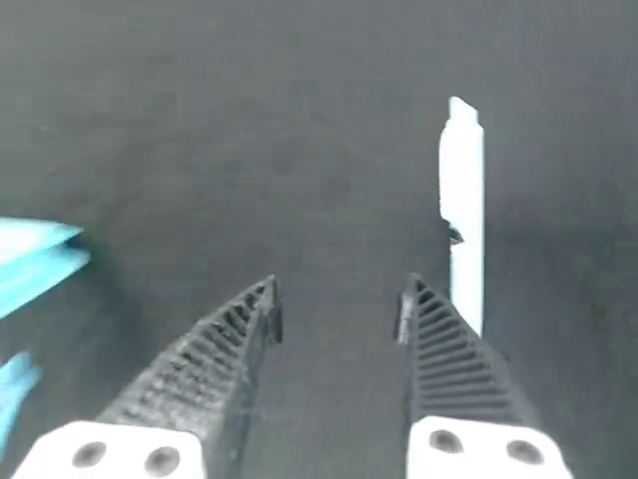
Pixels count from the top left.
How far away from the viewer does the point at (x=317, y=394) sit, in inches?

The point at (x=317, y=394) sits about 8.4 in away.

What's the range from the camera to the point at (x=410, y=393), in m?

Roughly 0.092 m from the viewpoint.

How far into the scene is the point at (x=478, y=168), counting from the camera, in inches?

It's roughly 8.8 in from the lens.

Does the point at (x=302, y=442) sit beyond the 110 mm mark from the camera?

Yep.

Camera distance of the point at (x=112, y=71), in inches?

The depth is 9.5 in.

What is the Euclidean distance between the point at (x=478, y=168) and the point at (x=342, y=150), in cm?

That's roughly 6.9 cm.

